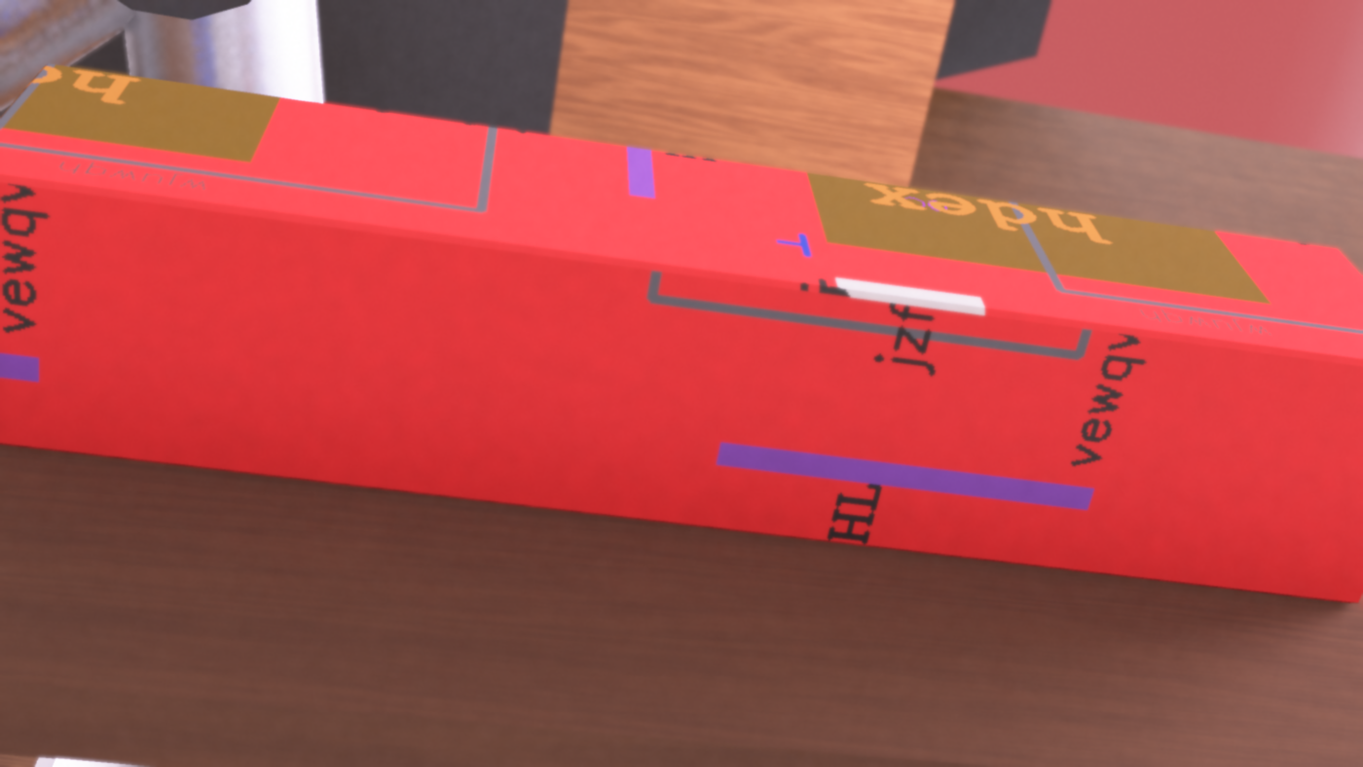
<question>How much further from the lens than point (836, 223) is point (669, 144)? (Unit: cm) A rough figure will do. Say it as you would aloud.</question>
<answer>One hundred fifty-eight centimetres</answer>
<question>What's the distance from my viewpoint to point (1206, 369)? (Unit: cm) A rough figure will do. Say it as you would aloud.</question>
<answer>Twenty-five centimetres</answer>
<question>What's the distance between point (159, 445) and point (902, 605)? (Unit: cm) A rough figure will do. Say it as you would aloud.</question>
<answer>Eleven centimetres</answer>
<question>So how far away from us is point (1063, 159) in this picture? (Unit: cm) A rough figure will do. Say it as you would aloud.</question>
<answer>Four hundred sixty-seven centimetres</answer>
